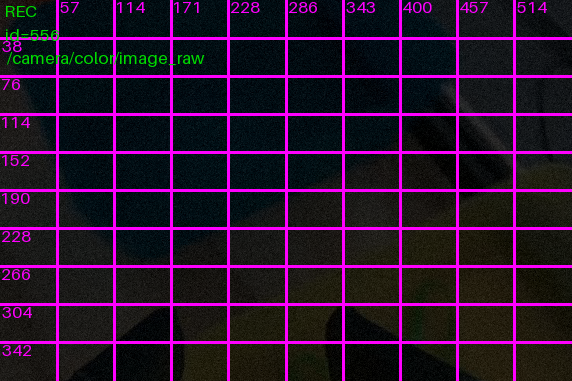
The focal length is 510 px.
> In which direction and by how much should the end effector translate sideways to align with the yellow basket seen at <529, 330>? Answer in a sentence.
My estimate is 5.6 inches to the right.
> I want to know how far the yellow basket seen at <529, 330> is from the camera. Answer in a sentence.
I'd say 9.6 inches.
